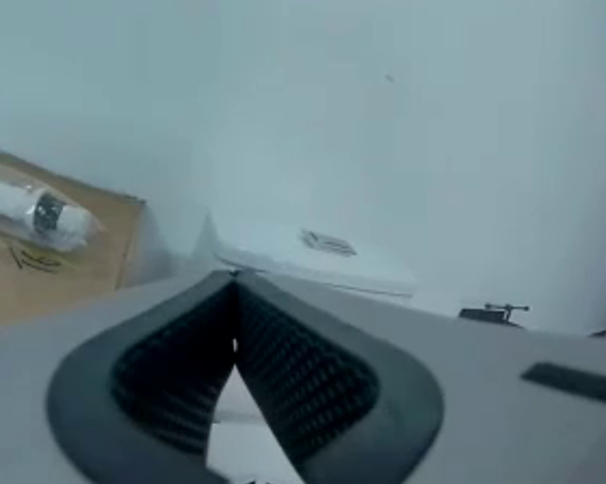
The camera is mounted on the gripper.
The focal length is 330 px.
In this picture, how far from the camera is the surface at (405, 206)?
A. 784 mm
B. 360 mm
=> A.
Would the surface at (262, 245) be more than 800 mm from the camera in this shot?
A. No
B. Yes
=> A.
How far apart, point to point, are the surface at (362, 247) and the surface at (405, 206)?
A. 1023 mm
B. 2092 mm
C. 500 mm
D. 244 mm
=> D.
